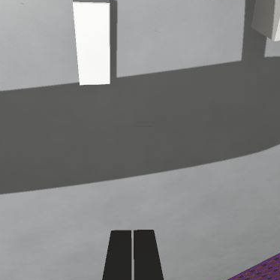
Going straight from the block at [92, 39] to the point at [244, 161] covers 22.5cm.
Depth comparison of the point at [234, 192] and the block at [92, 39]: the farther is the point at [234, 192].
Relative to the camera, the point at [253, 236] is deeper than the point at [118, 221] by 9.8cm.
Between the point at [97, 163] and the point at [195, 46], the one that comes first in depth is the point at [195, 46].
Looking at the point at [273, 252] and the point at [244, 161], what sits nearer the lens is the point at [244, 161].
